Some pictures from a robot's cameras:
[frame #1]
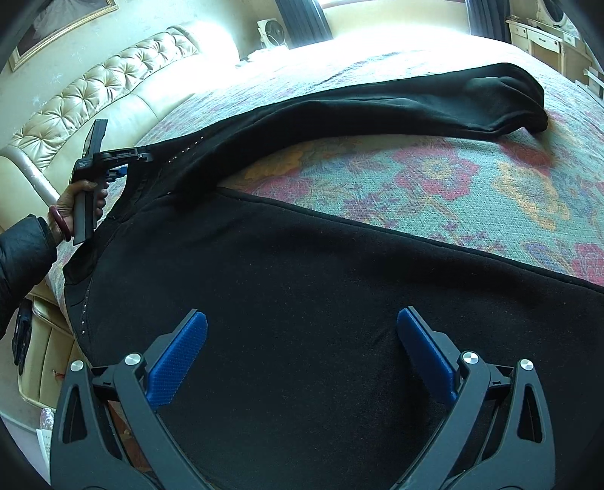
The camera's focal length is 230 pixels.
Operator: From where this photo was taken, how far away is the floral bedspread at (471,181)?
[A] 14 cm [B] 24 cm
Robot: [A]
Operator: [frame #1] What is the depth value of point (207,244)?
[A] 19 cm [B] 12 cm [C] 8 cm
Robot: [A]
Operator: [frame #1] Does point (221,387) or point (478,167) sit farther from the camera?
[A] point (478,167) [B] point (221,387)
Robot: [A]
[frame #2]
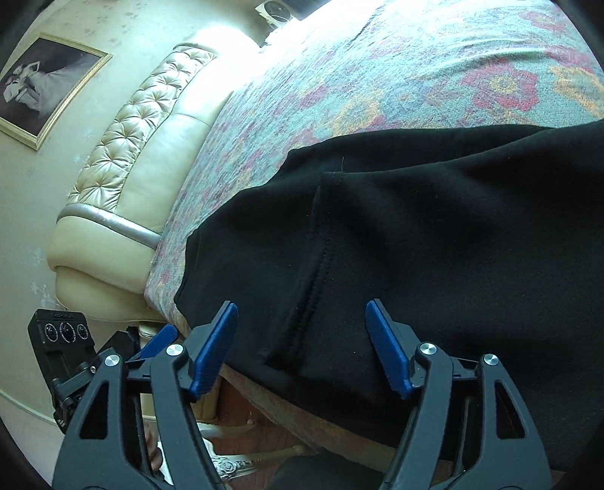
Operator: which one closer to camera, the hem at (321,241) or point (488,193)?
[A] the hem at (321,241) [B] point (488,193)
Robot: [B]
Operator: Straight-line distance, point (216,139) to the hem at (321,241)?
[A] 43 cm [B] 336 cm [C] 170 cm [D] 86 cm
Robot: [D]
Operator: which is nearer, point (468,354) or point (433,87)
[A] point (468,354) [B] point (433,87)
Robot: [A]
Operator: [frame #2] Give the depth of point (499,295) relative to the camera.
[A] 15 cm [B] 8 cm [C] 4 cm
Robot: [B]
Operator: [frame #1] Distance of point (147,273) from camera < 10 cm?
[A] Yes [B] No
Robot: [B]
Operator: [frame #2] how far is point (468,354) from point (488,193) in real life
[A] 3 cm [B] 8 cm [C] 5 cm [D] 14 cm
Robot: [B]
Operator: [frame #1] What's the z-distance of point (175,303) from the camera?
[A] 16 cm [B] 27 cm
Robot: [A]
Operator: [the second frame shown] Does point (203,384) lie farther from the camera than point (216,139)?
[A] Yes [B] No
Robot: [B]
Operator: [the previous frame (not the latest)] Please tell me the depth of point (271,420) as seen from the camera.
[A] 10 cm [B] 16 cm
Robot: [A]
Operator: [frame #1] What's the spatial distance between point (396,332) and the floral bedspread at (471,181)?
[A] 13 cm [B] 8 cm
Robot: [A]
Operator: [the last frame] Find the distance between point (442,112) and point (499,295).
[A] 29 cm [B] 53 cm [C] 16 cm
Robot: [C]
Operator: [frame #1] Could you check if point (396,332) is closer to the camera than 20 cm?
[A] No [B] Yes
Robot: [B]
